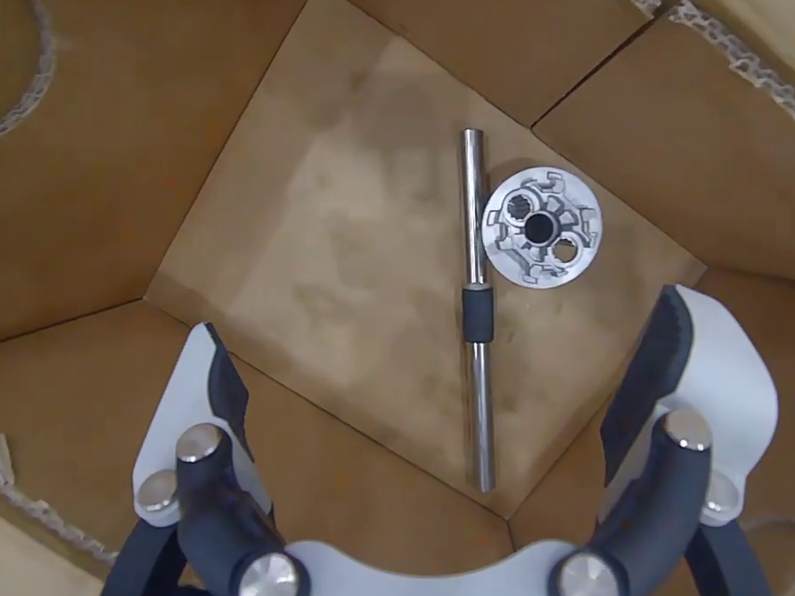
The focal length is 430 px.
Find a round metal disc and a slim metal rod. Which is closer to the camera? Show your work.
Round metal disc: pixel (542, 241), depth ≈ 21.8 cm
Slim metal rod: pixel (476, 312), depth ≈ 25.9 cm
Compare the depths: 21.8 < 25.9
Closer: round metal disc
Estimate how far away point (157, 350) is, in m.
0.240
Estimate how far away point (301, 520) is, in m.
0.204
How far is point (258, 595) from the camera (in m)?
0.056
